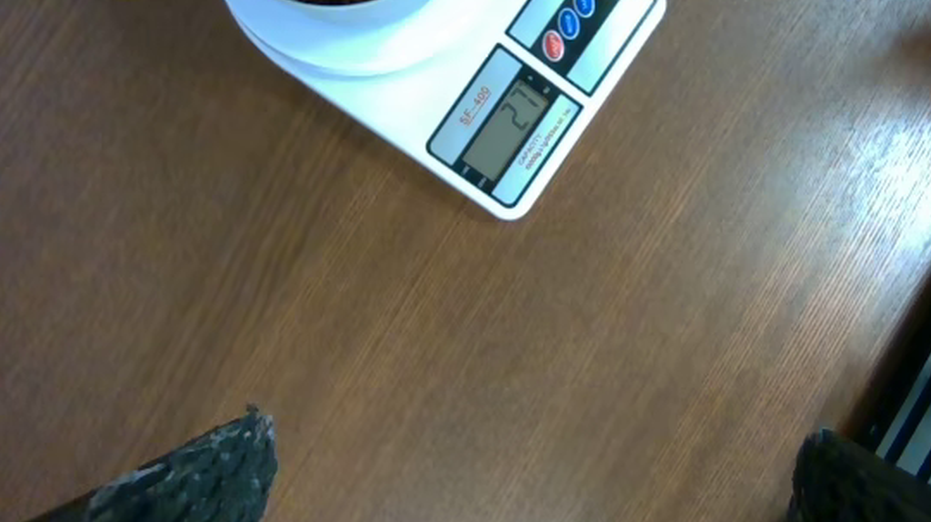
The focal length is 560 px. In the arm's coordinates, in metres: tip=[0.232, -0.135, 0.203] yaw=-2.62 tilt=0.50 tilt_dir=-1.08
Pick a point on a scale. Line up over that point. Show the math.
Scale: at (526, 111)
Going straight down, the gripper lands at: (535, 334)
Offset right in the image ≈ -0.006 m
Offset up in the image ≈ 0.118 m
Image right, in the arm's axes = (cos(yaw), sin(yaw)) = (cos(-2.62), sin(-2.62)) = (-0.867, -0.498)
Image up, in the arm's axes = (-sin(yaw), cos(yaw)) = (0.498, -0.867)
Move = offset right · image right + offset up · image up = -0.006 · (-0.867, -0.498) + 0.118 · (0.498, -0.867) = (0.064, -0.099) m
New position = tip + move = (0.232, -0.135) + (0.064, -0.099) = (0.296, -0.234) m
Length of the move = √(0.064² + (-0.099)²) = 0.118 m
Lined up before moving (within 0.02 m)? 0.118 ≥ 0.02, so no
